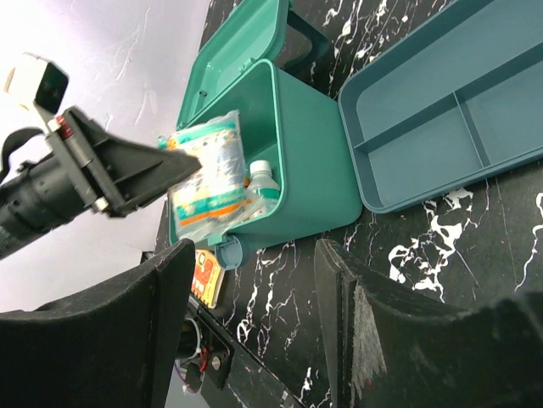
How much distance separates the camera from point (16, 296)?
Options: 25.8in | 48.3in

25.8in

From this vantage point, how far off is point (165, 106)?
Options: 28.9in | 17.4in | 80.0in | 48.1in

28.9in

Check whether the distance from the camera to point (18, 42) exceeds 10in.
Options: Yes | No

Yes

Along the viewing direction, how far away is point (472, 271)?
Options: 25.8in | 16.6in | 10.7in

10.7in

